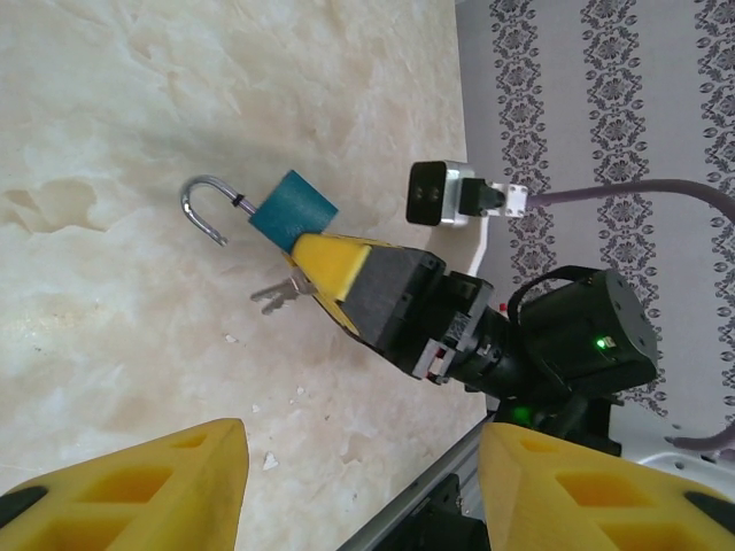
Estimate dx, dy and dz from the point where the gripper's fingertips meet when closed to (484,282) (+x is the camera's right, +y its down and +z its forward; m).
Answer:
(0.068, -0.032, 0.158)

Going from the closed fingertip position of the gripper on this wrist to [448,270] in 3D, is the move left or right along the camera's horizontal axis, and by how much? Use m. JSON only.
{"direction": "right", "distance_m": 0.054}

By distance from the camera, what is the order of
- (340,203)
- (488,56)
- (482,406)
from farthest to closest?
(488,56) > (482,406) > (340,203)

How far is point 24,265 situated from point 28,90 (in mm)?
85

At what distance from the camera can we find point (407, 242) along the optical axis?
52.3 cm

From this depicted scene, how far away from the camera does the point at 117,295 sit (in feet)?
0.800

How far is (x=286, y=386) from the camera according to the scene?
13.63 inches

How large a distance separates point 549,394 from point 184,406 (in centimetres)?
23.4

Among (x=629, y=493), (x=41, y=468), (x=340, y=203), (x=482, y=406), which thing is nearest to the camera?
(x=629, y=493)

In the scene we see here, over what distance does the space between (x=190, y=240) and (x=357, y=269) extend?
4.67 inches

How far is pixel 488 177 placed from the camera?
0.759m

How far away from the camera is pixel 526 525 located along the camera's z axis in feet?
0.228

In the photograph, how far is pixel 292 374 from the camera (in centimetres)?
35.3

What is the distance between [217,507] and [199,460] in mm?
11

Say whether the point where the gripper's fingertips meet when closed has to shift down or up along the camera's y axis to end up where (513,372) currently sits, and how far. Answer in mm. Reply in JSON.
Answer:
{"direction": "down", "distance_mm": 27}

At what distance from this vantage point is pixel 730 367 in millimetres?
592

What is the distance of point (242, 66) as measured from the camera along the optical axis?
33.1 cm

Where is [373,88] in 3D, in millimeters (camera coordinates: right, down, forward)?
(15, -205, 485)

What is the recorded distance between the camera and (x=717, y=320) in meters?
0.597

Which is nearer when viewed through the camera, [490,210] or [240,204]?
[240,204]

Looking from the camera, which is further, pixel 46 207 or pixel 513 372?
pixel 513 372

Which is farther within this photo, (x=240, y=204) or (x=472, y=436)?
(x=472, y=436)

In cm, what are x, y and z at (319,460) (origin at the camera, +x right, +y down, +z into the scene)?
(-3.3, 15.0, 37.3)

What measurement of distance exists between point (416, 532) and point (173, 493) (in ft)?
1.582

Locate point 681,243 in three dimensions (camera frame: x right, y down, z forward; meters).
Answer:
(0.443, -0.049, 0.615)

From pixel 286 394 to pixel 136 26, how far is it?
26.1cm

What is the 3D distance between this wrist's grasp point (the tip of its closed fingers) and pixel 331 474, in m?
0.319
